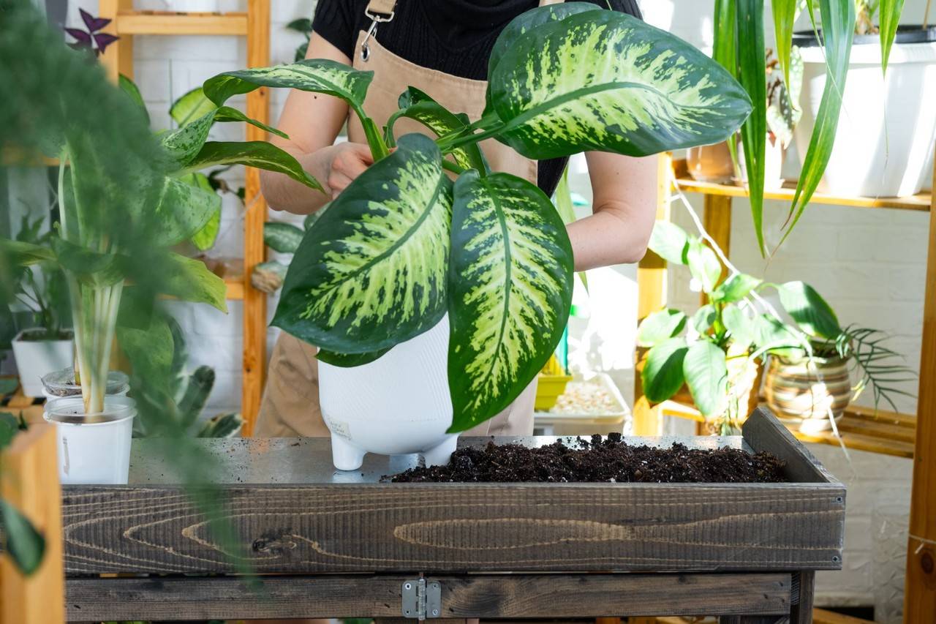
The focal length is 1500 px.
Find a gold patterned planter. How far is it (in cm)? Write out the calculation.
Position in the image: (808, 391)
Edge pixels: (764, 389), (851, 393)
Size in the image = sqrt((851 - 764)^2 + (393 - 389)^2) = 87 px
Actual size: about 16.7 cm
Depth = focal length * actual size / size in the image = 1500 * 16.7 / 87 = 287.9 cm
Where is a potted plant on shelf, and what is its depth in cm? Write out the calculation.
Position in the image: (755, 337)
Edge pixels: (654, 313), (902, 392)
Size in the image = sqrt((902 - 654)^2 + (392 - 313)^2) = 260 px
Actual size: about 50.6 cm
Depth = focal length * actual size / size in the image = 1500 * 50.6 / 260 = 291.9 cm
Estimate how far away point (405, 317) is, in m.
1.356
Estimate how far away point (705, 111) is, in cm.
142.9
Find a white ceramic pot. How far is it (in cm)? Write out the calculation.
Position in the image: (391, 402)
Edge pixels: (331, 437), (447, 368)
Size in the image = sqrt((447 - 331)^2 + (437 - 368)^2) = 135 px
Actual size: about 14.5 cm
Depth = focal length * actual size / size in the image = 1500 * 14.5 / 135 = 161.1 cm
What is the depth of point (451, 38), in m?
2.186
